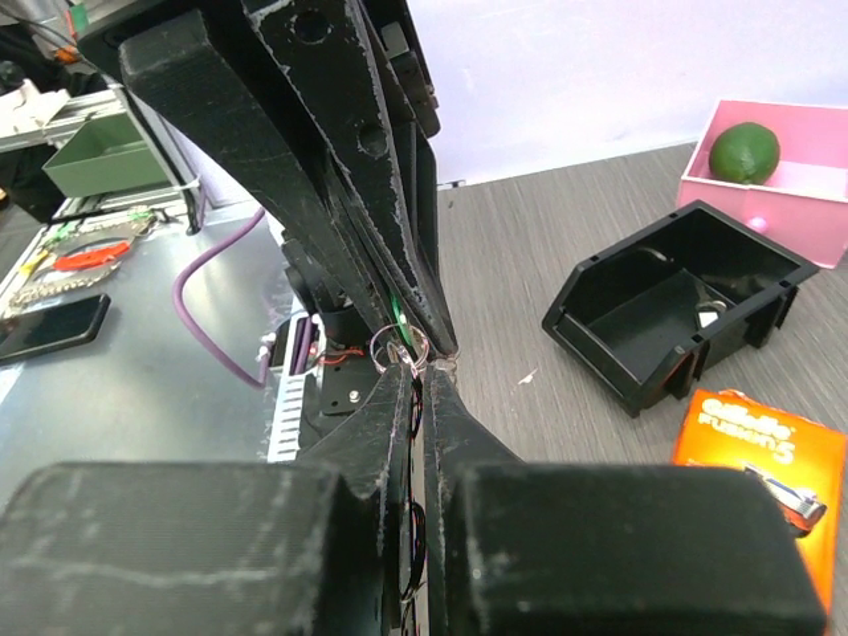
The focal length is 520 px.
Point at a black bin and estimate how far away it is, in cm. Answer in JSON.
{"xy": [626, 310], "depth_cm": 49.7}
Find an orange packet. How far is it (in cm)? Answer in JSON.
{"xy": [793, 453], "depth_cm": 36.2}
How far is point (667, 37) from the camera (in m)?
0.63
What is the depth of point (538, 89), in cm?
66.9
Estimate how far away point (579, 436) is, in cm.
42.4
